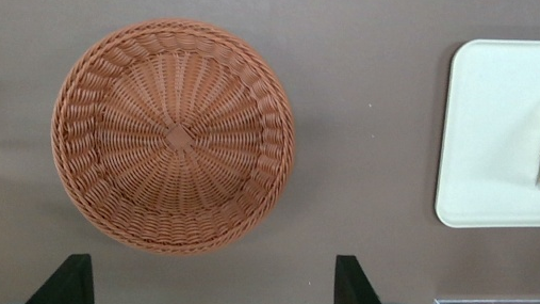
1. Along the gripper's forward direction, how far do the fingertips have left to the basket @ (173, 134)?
15.1in
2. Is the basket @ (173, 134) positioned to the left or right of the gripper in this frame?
left
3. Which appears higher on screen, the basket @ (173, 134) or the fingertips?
the basket @ (173, 134)
